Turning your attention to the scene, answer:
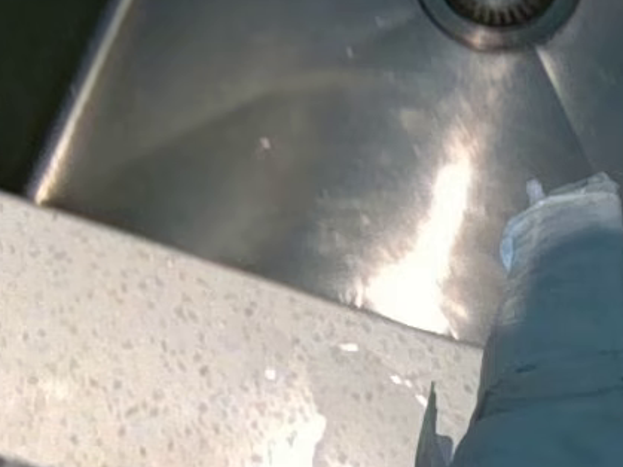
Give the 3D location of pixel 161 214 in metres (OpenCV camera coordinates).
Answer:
(-0.092, -0.012, 0.655)

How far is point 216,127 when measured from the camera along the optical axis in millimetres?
669

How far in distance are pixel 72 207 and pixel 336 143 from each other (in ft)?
0.56

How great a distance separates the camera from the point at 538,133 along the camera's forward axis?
0.64 m

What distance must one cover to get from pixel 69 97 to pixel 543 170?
1.019ft

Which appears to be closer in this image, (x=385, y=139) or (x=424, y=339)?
(x=424, y=339)

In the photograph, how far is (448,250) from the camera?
62.5cm

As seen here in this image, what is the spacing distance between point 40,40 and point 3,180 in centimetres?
8.7

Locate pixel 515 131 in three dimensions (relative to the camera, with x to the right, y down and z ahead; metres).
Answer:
(0.137, -0.070, 0.641)

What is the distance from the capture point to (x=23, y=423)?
40.5cm

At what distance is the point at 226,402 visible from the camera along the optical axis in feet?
1.30

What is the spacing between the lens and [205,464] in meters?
0.39

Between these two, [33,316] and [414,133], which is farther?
[414,133]

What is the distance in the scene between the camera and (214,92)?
676mm

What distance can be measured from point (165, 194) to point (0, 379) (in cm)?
26.4

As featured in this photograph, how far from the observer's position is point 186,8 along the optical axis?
0.69m
